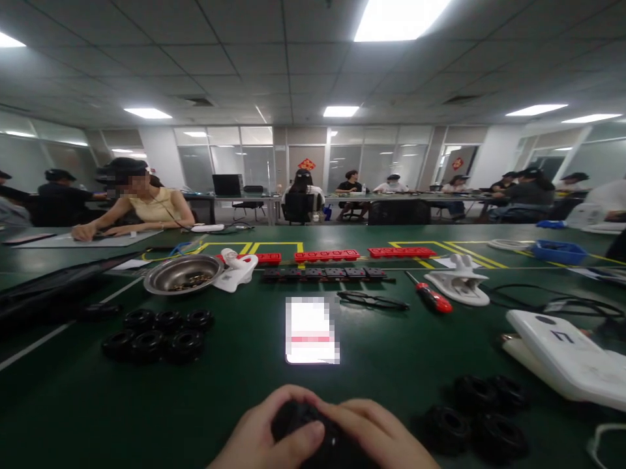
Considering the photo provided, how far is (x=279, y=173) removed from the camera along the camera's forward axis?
5.103 metres

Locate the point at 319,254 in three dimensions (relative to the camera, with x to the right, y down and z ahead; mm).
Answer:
(19, 81, 611)

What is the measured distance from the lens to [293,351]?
29.1 centimetres

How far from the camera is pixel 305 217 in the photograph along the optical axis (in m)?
2.713

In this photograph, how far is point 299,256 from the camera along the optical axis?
59.7 centimetres

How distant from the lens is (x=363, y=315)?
0.391 metres

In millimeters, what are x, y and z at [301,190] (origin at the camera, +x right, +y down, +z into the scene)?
(-137, -684, 2396)

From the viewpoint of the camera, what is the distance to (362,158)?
5.552 metres

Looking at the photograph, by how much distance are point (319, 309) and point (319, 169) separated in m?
5.562

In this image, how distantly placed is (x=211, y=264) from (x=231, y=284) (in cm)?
10.4

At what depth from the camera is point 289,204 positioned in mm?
2607

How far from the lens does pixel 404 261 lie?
71.7 centimetres

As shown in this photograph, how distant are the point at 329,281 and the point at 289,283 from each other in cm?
10.1

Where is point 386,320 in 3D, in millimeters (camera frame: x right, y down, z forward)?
(133, 209, 380)

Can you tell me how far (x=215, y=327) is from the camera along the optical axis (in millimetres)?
334

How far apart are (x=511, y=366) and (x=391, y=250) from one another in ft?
1.286

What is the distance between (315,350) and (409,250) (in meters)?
0.496
